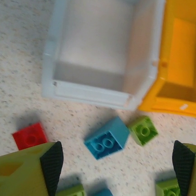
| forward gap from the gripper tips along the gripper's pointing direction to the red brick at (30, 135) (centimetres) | 8.8 |
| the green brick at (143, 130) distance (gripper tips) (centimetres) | 17.0 |
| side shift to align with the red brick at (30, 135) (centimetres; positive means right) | -10.3 |
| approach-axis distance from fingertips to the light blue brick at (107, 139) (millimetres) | 107 |
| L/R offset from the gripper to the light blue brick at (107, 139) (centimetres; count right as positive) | -1.4 |
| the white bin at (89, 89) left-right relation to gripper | left |
